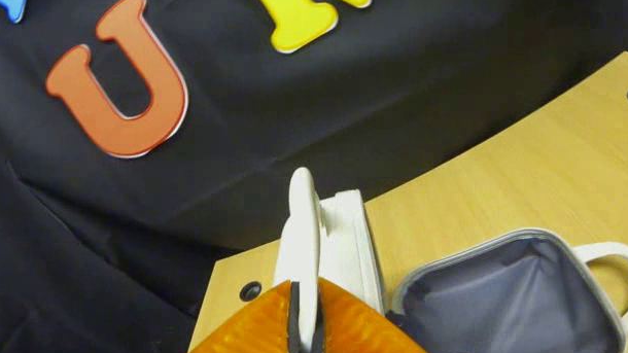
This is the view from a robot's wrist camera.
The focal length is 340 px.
Depth estimate for the surface at 206,202, please. Report lengths in millimetres. Leave out the unit.
Answer:
612
depth of the surface at 98,233 relative to the surface at 473,349, how much more
Report lengths in millimetres. Leave out the unit.
Answer:
375
Estimate how far from the lens the surface at 333,168 is. Report lengths in millimetres. Leave out the unit.
Answer:
566
Has the surface at 579,117 got more than 200 mm of space between it and the camera?
Answer:
Yes.
From where this photo was taken, how far away is the surface at 585,152 in millimetres? Leave out the unit.
Answer:
375
If I'm looking through this camera, how far away is the surface at 201,0 in millimetres? Leave out the unit.
Answer:
413
